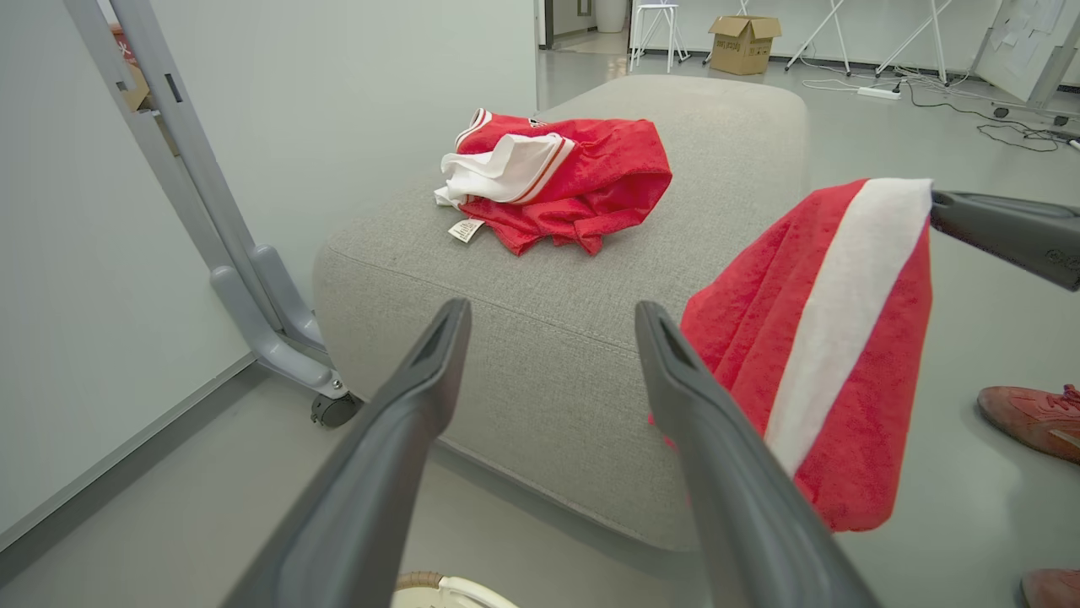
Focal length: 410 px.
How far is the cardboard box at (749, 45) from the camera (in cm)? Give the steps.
Physical size ≈ 39.5 cm
Edge pixels: (713, 42), (771, 48)
Size in the image = √((771 - 713)² + (48 - 42)²) = 58 px
Depth = focal length × physical size / size in the image = 410 × 39.5 / 58 = 279.2 cm
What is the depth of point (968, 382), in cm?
69.0
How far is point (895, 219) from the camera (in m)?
0.180
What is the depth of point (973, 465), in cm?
57.1
